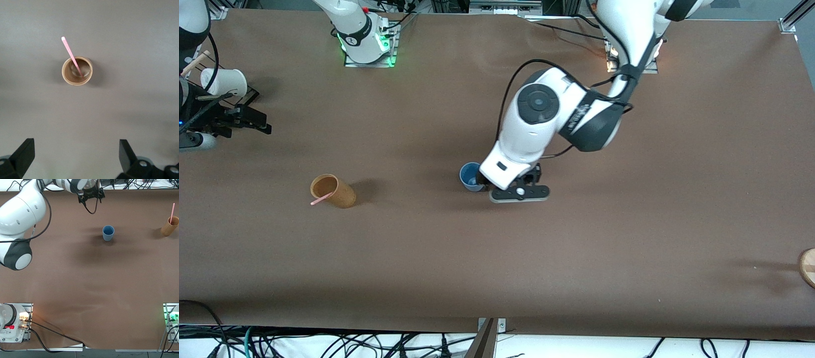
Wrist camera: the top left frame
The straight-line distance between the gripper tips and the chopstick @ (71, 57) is 25.2 centimeters.
